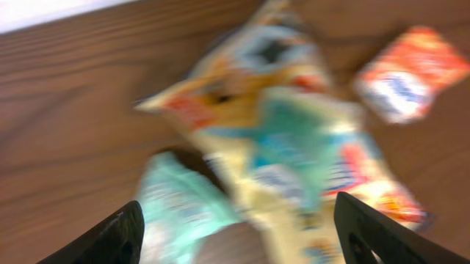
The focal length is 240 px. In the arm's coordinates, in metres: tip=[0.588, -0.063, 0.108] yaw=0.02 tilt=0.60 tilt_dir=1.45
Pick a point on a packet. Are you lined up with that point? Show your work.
Packet: pixel (188, 212)
Where the gripper would land if lowered straight down: (221, 193)
Gap right in the image ~ -0.026 m
Gap up in the image ~ -0.012 m
Image right, in the arm's axes = (cos(yaw), sin(yaw)) = (cos(0.02), sin(0.02)) = (1.000, 0.020)
Image up, in the arm's axes = (-sin(yaw), cos(yaw)) = (-0.020, 1.000)
Move = gap right * image right + gap up * image up = -0.026 * (1.000, 0.020) + (-0.012) * (-0.020, 1.000) = (-0.026, -0.013) m
Goal = tip + move = (0.588, -0.063) + (-0.026, -0.013) = (0.562, -0.076) m
Distance to move = sqrt((-0.026)**2 + (-0.013)**2) = 0.029 m
Lined up (within 0.02 m)? 0.029 >= 0.02, so no
